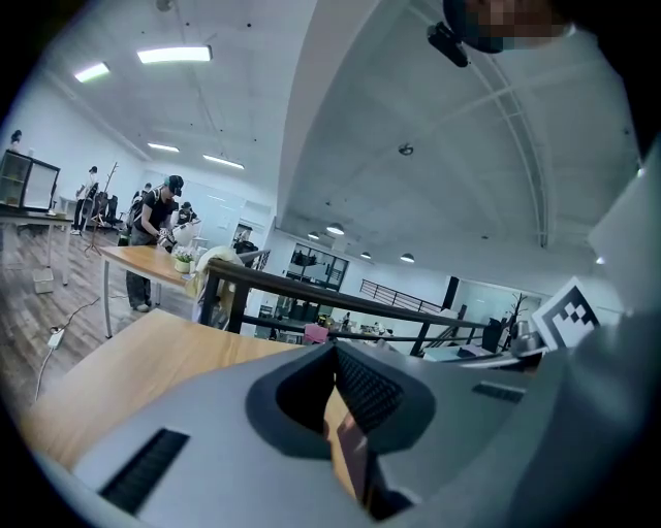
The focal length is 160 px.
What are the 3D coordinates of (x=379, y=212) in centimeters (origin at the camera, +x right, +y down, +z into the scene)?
(152.4, -159.9, 456.0)

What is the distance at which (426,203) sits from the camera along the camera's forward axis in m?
3.349

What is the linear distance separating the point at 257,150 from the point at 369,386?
4.996m

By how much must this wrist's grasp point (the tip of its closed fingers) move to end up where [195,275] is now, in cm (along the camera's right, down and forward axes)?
(-65.6, 0.2, 50.2)

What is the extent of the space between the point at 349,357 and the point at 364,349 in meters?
0.012

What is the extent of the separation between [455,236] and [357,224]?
11.009 feet

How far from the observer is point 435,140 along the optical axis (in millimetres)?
1741

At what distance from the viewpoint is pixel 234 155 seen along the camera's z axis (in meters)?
3.680

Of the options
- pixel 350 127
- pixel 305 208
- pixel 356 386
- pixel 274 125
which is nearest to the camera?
pixel 356 386

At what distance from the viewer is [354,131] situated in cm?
217.0

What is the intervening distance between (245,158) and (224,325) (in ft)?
16.711

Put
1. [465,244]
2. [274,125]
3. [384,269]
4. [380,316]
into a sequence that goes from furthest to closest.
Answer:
[384,269], [465,244], [274,125], [380,316]

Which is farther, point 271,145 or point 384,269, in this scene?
point 384,269

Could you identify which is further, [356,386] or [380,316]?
[380,316]

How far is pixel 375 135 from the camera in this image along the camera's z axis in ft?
6.950

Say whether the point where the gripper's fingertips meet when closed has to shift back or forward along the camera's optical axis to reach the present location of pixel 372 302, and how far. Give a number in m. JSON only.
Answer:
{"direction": "forward", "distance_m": 0.794}

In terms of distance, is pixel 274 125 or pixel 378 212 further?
pixel 378 212

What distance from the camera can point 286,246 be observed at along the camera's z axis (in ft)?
21.440

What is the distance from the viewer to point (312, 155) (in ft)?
9.967

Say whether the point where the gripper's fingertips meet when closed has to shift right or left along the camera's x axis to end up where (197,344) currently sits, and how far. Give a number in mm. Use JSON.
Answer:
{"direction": "left", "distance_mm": 450}

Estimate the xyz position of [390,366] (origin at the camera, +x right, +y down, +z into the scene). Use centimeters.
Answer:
(3.2, 5.3, 6.9)

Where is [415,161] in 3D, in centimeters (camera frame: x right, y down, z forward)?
(156.0, -189.0, 232.6)

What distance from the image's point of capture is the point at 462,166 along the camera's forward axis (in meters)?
1.918

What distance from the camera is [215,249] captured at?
645 mm

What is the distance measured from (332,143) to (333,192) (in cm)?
171.4

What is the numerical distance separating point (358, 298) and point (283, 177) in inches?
82.05

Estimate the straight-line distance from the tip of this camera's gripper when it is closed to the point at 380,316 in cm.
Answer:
92.5
